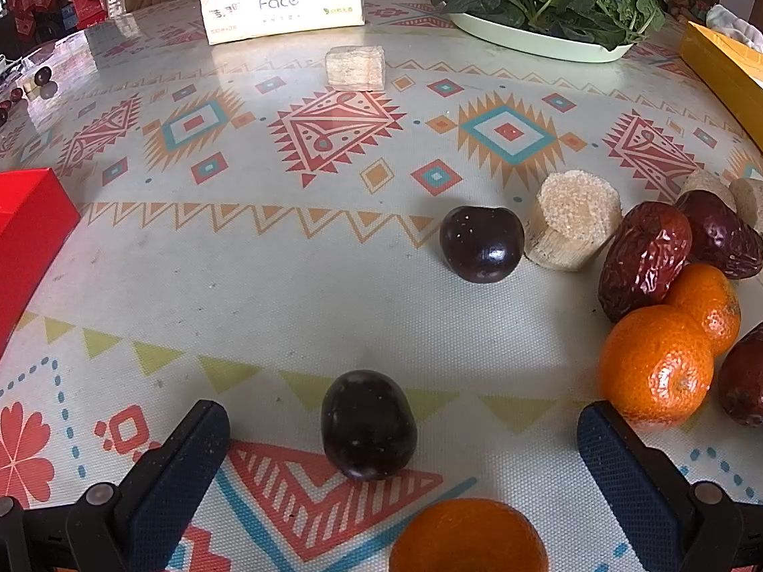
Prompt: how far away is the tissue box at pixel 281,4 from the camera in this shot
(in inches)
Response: Around 10.7 in.

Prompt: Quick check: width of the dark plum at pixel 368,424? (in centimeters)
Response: Around 2.3 cm.

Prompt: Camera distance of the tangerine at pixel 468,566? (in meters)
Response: Around 0.067 m.

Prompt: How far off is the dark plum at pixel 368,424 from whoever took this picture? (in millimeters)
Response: Around 92 mm.

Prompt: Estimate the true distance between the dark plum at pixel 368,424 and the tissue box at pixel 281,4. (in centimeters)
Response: Around 33.2 cm.

